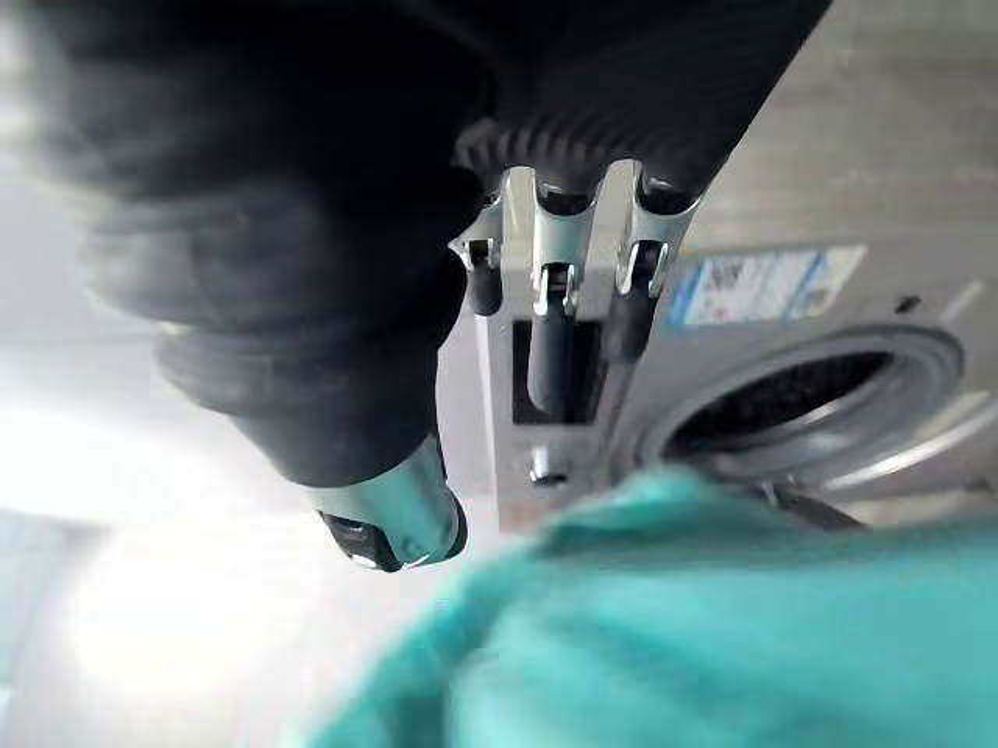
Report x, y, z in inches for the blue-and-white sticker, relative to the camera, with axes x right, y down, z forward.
[8.7, -3.0, 13.5]
